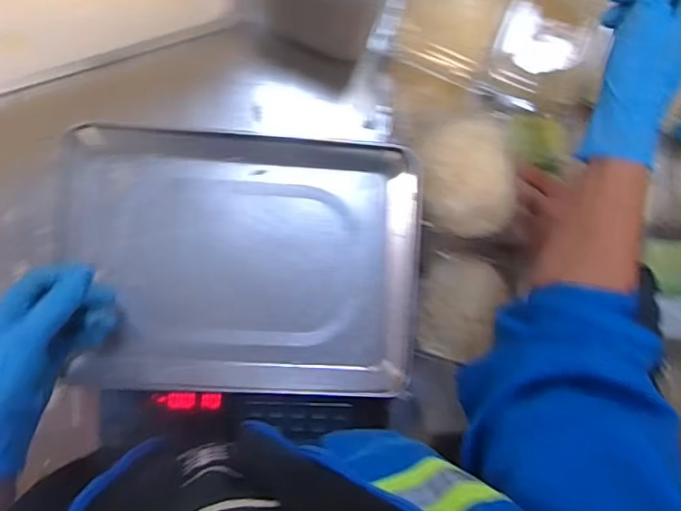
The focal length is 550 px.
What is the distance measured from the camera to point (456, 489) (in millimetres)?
317

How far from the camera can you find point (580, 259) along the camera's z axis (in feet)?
1.475

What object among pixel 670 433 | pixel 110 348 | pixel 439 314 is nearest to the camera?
pixel 670 433

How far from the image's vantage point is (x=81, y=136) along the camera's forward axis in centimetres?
48.2

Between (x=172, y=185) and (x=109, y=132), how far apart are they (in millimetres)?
72

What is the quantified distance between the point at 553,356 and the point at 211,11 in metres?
0.496

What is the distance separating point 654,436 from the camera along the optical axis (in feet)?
1.223

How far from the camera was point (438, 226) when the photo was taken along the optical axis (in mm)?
541

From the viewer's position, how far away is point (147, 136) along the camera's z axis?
50.7 centimetres

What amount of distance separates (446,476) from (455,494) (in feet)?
0.058

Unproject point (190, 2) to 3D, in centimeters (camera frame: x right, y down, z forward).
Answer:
(-16.5, -27.9, 60.1)

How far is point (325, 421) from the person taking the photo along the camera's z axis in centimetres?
56.2

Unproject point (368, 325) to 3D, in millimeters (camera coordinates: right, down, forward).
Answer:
(26, 67, 527)

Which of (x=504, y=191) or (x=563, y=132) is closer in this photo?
(x=504, y=191)

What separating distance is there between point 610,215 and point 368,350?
239 millimetres

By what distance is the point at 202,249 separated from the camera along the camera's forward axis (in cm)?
53.3

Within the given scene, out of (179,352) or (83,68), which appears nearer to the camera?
(179,352)

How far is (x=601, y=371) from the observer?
0.395 m

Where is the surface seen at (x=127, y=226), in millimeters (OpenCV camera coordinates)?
(-200, -27, 511)

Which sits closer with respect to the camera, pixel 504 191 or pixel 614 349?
pixel 614 349

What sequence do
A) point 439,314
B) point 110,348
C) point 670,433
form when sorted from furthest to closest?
1. point 439,314
2. point 110,348
3. point 670,433

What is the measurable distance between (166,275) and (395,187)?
9.25 inches

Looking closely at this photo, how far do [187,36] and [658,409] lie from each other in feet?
1.897
